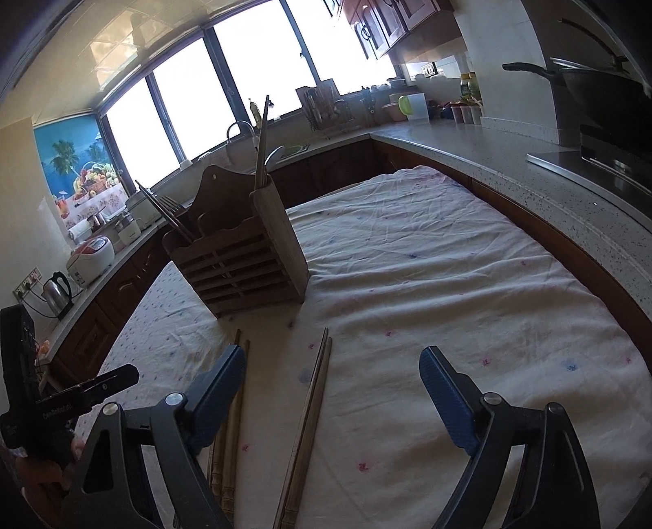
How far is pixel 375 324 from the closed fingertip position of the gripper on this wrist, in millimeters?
111

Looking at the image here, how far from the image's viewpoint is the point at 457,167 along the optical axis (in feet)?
1.342

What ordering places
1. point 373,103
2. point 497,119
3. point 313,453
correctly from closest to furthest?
point 313,453
point 497,119
point 373,103

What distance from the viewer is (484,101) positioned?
554 millimetres

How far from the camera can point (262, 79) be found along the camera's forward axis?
1450mm

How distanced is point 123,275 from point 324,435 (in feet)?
4.581

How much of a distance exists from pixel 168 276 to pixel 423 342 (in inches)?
24.84

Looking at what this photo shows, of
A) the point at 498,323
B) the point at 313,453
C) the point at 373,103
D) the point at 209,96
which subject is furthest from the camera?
the point at 209,96

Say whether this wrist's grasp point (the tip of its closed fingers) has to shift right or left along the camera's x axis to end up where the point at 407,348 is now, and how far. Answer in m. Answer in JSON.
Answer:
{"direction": "right", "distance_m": 0.063}

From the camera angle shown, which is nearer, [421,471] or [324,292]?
[421,471]

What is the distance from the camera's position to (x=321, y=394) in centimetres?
19.0

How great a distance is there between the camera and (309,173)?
125.5 cm

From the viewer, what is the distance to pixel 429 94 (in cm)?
125.7

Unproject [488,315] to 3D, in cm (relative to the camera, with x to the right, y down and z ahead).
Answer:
(13.9, 3.2, 18.9)

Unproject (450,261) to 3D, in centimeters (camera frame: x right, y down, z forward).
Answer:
(13.3, -2.0, 25.8)

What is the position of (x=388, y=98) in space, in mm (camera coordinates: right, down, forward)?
(396, -1252, 1371)

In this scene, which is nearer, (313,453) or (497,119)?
(313,453)

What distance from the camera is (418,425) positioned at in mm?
142

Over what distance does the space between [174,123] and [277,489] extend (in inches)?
97.31

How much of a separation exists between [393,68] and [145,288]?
2.319 meters

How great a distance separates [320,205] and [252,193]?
0.315 m

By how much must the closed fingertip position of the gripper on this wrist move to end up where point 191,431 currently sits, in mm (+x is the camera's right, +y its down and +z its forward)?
(-44, 10, -71)

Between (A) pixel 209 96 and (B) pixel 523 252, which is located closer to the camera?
(B) pixel 523 252

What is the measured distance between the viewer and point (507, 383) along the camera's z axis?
0.137 meters

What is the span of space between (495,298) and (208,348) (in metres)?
0.326

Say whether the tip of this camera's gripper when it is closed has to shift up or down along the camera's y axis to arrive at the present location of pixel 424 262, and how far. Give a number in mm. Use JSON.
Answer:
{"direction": "up", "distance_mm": 56}

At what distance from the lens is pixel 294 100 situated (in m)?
1.565
